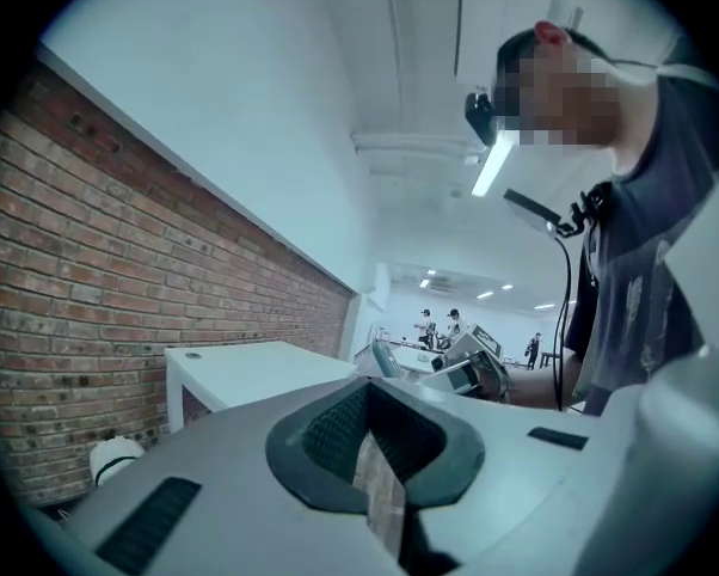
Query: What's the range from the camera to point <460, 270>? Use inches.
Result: 110.5
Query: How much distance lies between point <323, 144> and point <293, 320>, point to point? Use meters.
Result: 1.448
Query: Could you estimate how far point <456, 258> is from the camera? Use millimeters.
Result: 2842
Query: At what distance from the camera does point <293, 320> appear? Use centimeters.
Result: 151.2
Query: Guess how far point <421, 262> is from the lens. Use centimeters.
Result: 295.8
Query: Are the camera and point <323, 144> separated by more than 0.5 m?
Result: yes
